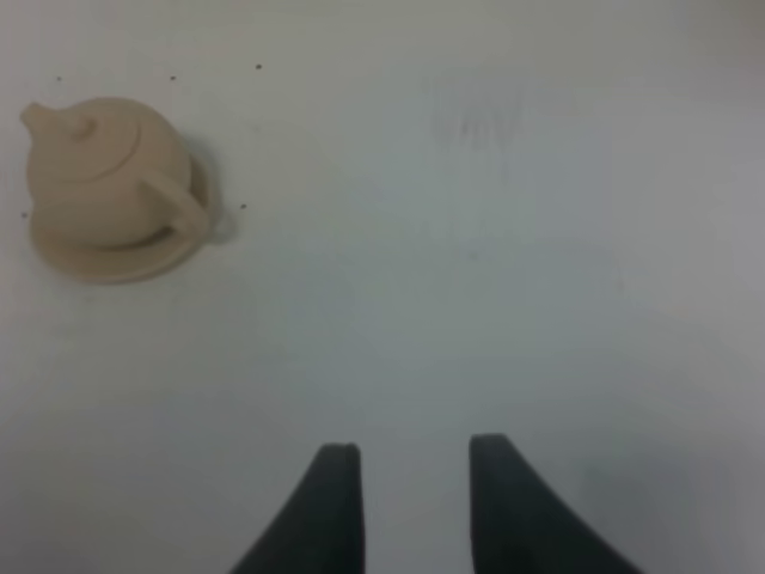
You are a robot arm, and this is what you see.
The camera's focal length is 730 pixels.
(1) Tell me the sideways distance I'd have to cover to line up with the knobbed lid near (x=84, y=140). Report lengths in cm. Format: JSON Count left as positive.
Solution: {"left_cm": 15.3}
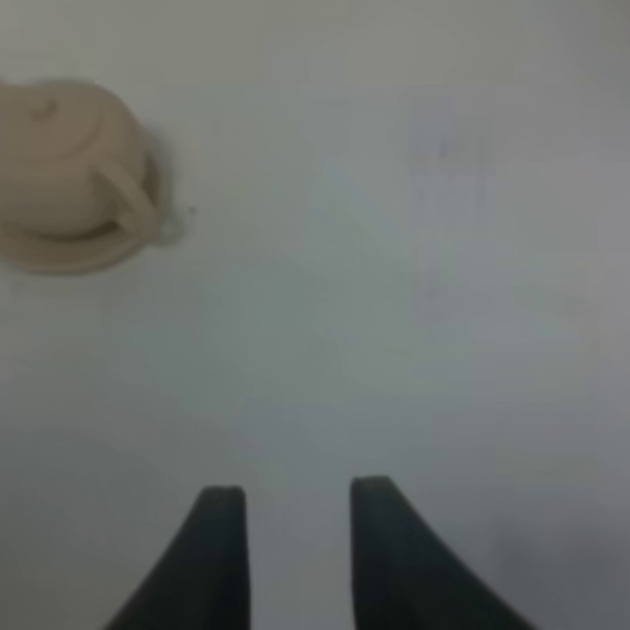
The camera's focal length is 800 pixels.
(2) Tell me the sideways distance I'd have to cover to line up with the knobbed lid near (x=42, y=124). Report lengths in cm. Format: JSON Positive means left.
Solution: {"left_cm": 10.4}
